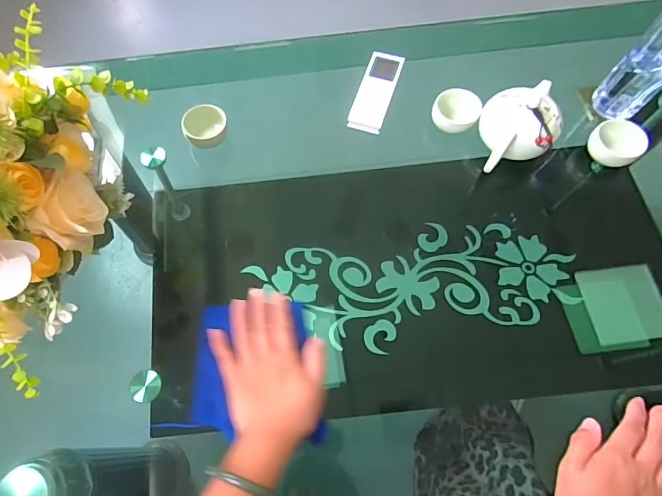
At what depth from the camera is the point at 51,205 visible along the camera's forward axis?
12.65 inches

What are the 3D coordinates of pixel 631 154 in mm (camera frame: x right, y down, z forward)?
(354, -109, 551)

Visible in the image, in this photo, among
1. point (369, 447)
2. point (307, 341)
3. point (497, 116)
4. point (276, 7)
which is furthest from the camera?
point (276, 7)

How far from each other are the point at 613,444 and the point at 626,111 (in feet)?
1.389

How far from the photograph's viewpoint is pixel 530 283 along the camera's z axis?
2.210ft

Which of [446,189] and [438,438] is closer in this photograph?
[438,438]

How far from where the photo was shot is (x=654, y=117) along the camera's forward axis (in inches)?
25.78

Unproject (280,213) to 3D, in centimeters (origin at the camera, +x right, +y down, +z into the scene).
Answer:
(-11.5, -7.3, 90.7)

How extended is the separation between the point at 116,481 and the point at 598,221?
0.956 m

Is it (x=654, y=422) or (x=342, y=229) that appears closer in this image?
(x=654, y=422)

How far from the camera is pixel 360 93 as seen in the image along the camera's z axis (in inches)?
22.76

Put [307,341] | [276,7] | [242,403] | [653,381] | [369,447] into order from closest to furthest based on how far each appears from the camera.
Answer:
1. [242,403]
2. [307,341]
3. [653,381]
4. [369,447]
5. [276,7]

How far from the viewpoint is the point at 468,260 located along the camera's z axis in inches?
27.08

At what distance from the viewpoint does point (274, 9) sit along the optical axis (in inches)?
68.72

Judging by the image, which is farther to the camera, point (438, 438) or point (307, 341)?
point (438, 438)

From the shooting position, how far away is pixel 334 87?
0.850 m

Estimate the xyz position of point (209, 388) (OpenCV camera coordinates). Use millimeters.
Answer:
(-126, 145, 409)

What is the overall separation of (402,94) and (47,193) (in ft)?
2.454

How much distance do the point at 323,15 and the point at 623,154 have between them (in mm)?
1545

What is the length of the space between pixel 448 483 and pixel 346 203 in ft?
1.789

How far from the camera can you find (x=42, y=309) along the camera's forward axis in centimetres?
35.2

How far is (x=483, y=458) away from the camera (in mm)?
621

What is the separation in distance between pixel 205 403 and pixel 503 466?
1.355ft
